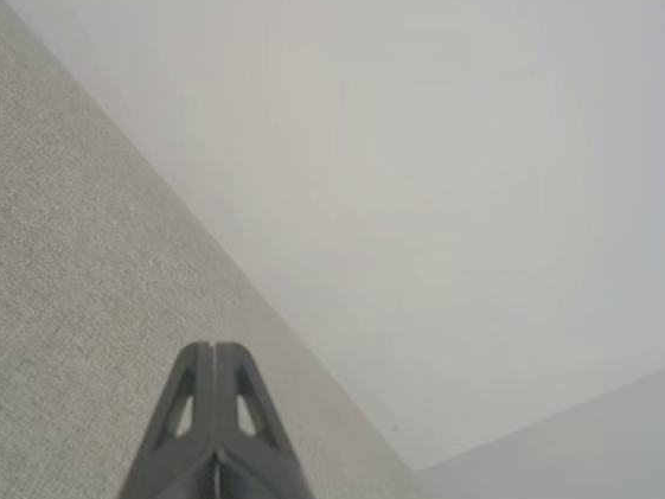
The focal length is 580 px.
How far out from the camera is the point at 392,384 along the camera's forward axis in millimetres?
822

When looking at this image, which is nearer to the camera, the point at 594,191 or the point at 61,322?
the point at 61,322

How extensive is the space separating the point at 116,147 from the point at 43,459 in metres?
0.265

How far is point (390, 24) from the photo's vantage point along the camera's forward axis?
619mm

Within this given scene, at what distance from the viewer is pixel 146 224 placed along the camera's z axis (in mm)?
366

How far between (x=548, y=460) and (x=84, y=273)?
82.3 centimetres

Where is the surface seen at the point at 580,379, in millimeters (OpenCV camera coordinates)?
(330, 178, 836)

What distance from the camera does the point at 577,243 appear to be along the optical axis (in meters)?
0.744

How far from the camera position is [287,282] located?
0.740 m

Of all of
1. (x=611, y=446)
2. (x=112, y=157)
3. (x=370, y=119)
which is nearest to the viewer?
(x=112, y=157)

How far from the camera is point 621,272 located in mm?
765

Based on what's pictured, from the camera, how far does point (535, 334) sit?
2.622ft

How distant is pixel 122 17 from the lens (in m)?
0.591

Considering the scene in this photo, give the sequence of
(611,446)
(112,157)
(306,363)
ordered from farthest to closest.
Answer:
(611,446), (306,363), (112,157)

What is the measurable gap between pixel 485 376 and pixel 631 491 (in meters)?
0.302

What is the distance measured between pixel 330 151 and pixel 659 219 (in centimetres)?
38.6

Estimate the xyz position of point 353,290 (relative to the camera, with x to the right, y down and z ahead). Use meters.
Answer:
(0.026, 0.053, 0.752)

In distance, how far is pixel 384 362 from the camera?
2.639 ft

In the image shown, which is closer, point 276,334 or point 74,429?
point 74,429

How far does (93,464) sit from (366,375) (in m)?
0.622

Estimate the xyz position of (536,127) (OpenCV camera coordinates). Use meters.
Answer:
(0.212, -0.127, 0.677)

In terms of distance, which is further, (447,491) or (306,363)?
(447,491)

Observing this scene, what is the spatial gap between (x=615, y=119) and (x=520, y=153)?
97 millimetres
